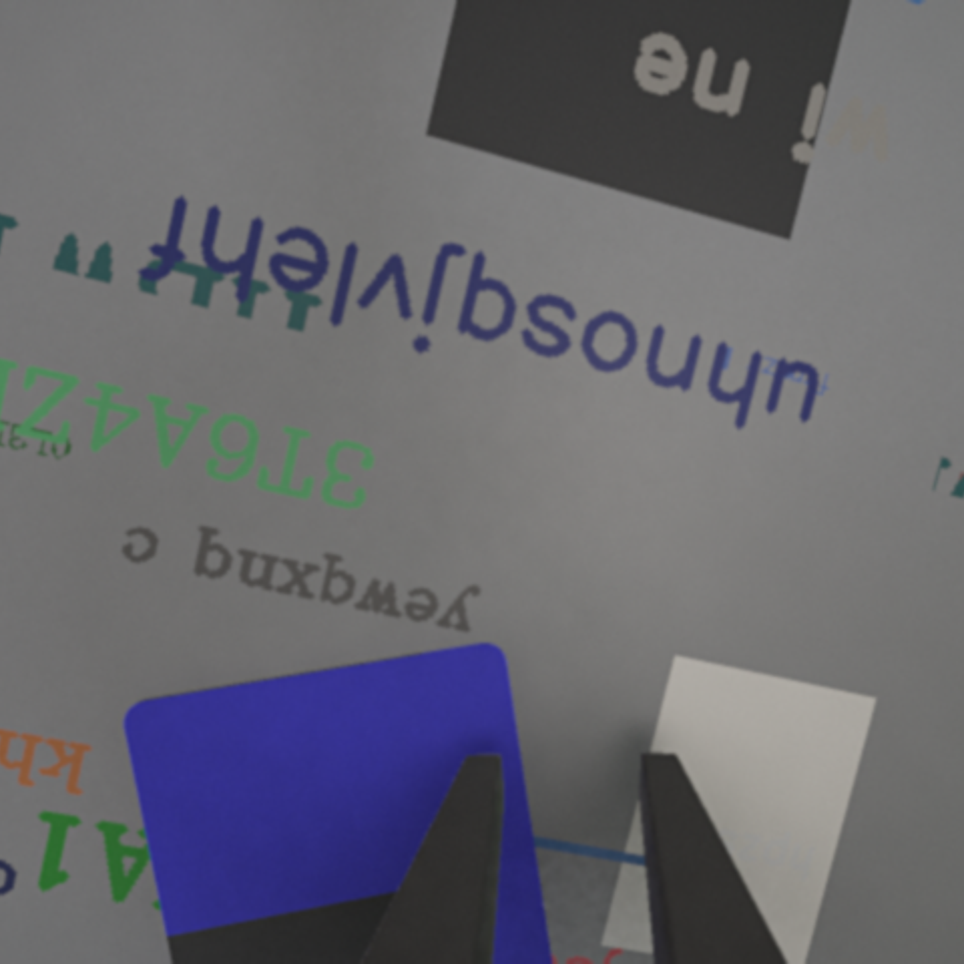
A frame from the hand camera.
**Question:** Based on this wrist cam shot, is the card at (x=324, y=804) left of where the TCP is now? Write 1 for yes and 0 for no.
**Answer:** 1

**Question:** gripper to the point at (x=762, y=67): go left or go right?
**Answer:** That's right.

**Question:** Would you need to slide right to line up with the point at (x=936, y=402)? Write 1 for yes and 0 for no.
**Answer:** 1

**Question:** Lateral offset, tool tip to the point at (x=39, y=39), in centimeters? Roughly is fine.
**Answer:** About 7 cm to the left, I think.

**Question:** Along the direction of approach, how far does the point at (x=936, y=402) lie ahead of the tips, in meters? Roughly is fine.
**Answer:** 0.03 m along the approach axis.

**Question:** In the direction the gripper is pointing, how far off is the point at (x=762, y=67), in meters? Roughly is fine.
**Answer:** Roughly 0.05 m ahead of the tips.

